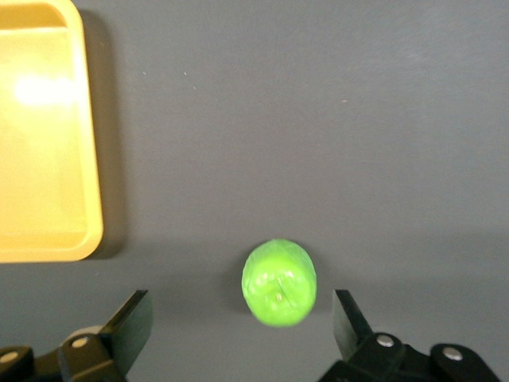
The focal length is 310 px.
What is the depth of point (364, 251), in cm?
32.6
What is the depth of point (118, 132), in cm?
32.4
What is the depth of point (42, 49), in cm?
31.6
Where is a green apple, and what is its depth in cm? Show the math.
Location: (278, 274)
Edges: (279, 239), (279, 326)
Span in the image = 326 - 239 = 87 px
Physical span ≈ 8.1 cm
Distance = focal length × physical span / span in the image = 310 × 8.1 / 87 = 28.9 cm
